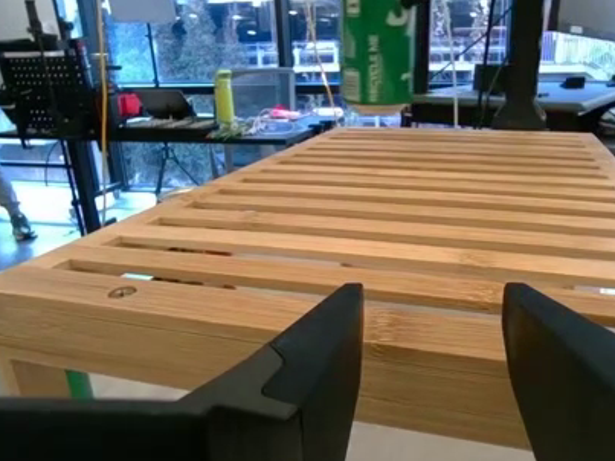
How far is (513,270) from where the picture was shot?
165 millimetres

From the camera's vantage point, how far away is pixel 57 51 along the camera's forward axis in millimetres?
2146

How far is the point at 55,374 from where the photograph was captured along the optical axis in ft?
0.656

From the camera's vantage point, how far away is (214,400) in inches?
2.44

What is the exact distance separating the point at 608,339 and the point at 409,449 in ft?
0.911

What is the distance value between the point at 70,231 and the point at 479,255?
3659 millimetres

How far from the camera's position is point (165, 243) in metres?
0.216

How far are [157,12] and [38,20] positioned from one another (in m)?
0.921

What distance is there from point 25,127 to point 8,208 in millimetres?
985

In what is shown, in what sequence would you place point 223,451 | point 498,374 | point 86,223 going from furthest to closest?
point 86,223 → point 498,374 → point 223,451

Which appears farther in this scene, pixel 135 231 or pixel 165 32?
pixel 165 32

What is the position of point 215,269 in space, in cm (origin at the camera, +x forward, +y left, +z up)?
(18.3, 3.2, -1.4)

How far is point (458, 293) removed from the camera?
14.7cm

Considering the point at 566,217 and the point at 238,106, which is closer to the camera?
the point at 566,217

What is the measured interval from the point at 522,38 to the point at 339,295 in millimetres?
649

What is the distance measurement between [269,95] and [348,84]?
2.397m

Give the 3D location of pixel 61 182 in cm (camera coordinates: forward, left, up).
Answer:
(380.1, 174.4, 34.8)

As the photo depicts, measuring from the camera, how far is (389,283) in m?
0.159

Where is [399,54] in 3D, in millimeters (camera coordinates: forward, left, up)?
(386, -74, 141)

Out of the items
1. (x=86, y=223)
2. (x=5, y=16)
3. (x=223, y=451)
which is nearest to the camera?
(x=223, y=451)

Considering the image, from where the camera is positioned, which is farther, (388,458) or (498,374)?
(388,458)

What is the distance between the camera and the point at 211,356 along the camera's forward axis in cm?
14.8

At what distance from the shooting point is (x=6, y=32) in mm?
2349
